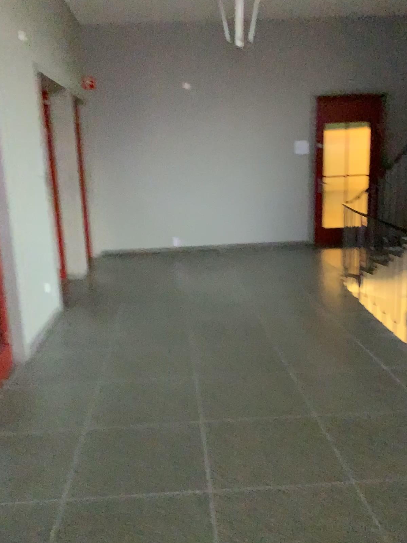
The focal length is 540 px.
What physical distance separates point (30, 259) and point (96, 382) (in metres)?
1.39

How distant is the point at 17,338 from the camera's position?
162 inches

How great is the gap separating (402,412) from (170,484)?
1522mm

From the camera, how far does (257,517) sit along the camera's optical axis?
7.76 feet

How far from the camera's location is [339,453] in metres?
2.86

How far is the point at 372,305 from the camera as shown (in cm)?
495

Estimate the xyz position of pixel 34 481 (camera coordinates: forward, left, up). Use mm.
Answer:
(2662, 830, -1036)

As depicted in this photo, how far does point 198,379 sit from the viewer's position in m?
3.84

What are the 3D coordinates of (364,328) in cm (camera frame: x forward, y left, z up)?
(479, -142, -50)

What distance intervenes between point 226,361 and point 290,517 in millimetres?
1851

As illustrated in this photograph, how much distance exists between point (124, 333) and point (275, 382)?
1651 millimetres

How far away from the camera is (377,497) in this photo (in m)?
2.49

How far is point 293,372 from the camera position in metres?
3.94

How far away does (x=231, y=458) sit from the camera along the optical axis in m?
2.84

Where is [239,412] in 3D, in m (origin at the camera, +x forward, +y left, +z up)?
(3.34, -0.22, -0.87)

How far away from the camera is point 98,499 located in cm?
251
